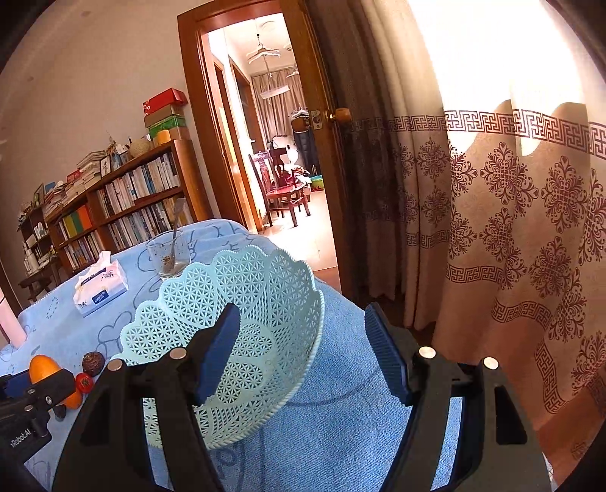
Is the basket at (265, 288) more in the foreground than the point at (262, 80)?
Yep
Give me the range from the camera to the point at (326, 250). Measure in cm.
Around 204.7 centimeters
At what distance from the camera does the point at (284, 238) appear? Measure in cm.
Around 243.8 centimeters
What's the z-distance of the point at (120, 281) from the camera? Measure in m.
Around 0.346 meters
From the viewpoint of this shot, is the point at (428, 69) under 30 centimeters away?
Nope
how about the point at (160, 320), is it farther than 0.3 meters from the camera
Nope
